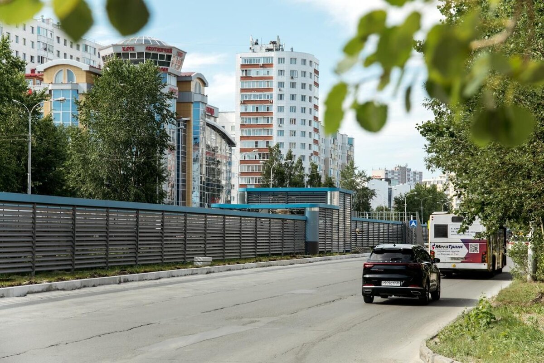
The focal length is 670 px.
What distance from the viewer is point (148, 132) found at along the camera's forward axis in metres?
59.3

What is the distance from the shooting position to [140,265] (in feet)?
89.2

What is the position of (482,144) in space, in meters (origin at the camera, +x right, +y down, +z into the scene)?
(0.56, -0.10, 1.78)

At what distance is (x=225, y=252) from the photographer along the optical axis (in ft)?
116

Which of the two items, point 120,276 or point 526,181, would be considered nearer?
point 526,181

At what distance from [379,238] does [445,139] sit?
5575 cm

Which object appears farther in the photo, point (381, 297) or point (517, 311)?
point (381, 297)

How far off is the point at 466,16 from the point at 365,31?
262 mm

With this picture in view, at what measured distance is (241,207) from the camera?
53.0 meters

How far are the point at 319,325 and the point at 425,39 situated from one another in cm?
1149

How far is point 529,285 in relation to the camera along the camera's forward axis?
20406mm

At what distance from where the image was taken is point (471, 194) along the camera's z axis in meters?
15.8

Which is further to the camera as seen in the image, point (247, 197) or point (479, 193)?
point (247, 197)

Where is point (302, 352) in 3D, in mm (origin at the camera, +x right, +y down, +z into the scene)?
(449, 2502, 9773)

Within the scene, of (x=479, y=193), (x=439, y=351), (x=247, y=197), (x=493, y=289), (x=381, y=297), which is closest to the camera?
(x=439, y=351)

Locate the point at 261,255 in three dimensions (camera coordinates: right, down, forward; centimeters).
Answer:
(-65, 449, 4038)

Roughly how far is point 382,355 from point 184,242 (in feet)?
72.3

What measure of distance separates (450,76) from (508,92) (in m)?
0.63

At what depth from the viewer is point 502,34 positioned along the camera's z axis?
177 centimetres

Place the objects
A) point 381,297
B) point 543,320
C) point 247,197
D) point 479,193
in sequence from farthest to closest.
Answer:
point 247,197 > point 381,297 > point 479,193 > point 543,320

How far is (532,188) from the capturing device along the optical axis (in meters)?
13.6

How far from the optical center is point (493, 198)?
14.2 metres

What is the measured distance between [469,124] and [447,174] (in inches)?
650
